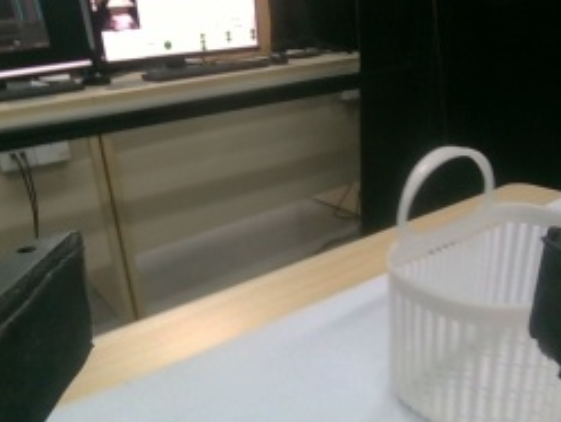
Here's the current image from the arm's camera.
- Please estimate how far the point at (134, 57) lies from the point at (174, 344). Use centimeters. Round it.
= 143
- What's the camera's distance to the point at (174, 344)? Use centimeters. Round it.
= 40
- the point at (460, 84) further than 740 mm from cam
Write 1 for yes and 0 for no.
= 1
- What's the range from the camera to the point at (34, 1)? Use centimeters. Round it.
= 144
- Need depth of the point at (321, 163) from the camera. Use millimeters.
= 1826
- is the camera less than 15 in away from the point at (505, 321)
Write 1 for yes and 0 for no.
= 1
